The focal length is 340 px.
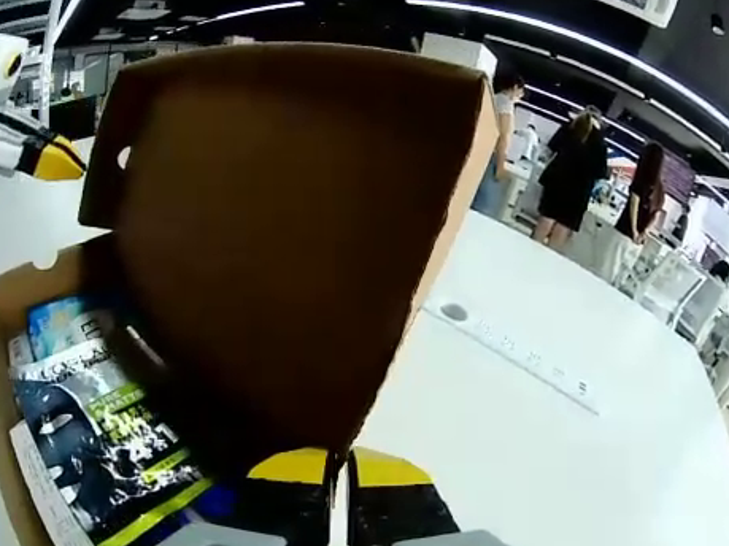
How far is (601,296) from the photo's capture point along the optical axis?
67.9 centimetres

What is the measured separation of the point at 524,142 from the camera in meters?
4.85

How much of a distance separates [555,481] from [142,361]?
0.37m

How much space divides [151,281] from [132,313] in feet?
0.21

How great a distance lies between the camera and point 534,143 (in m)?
4.96

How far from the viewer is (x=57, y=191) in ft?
1.71

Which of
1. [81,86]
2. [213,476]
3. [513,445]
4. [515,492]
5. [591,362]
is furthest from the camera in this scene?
[81,86]

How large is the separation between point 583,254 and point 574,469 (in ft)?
9.24

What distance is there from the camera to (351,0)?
150.15 inches

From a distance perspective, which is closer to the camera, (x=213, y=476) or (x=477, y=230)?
(x=213, y=476)

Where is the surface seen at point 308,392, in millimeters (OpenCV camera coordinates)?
(-24, 54, 142)

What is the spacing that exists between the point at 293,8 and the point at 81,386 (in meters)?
6.45

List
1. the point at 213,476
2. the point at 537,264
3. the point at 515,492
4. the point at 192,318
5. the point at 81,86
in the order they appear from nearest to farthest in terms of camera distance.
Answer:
the point at 213,476 < the point at 192,318 < the point at 515,492 < the point at 537,264 < the point at 81,86

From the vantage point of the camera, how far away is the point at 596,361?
1.408ft

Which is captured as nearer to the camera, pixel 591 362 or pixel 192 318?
pixel 192 318

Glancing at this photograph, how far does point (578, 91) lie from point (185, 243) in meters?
7.21

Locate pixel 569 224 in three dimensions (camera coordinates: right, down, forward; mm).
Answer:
(1675, -409, 2357)

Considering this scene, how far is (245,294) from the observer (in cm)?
16.0

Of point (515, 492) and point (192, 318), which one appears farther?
point (515, 492)

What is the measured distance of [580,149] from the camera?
212.0 cm

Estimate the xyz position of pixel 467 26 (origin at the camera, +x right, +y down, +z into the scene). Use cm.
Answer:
(170.1, -388.6, 405.2)

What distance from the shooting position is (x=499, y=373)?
0.36m

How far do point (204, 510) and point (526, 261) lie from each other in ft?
2.51
